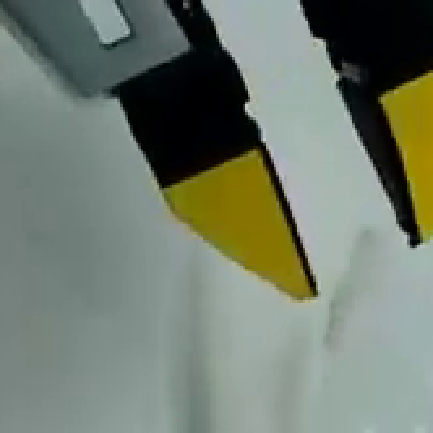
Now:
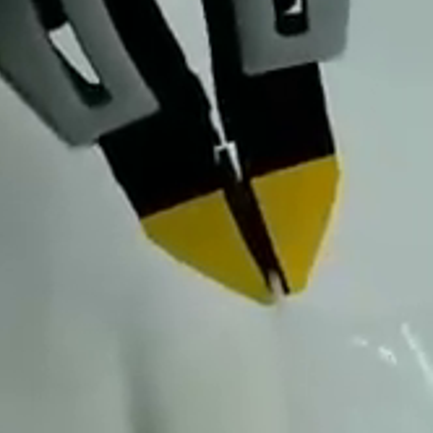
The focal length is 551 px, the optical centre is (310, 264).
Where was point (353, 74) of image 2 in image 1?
hidden
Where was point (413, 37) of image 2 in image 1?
out of view
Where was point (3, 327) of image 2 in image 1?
out of view
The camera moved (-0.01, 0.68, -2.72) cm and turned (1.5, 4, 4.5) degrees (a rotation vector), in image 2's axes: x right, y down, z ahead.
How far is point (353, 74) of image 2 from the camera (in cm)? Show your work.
Same point in image 1: hidden, so can't triangulate
Depth ≈ 37.4 cm
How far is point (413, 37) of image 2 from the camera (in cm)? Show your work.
Same point in image 1: out of view, so can't triangulate
Depth ≈ 46.4 cm
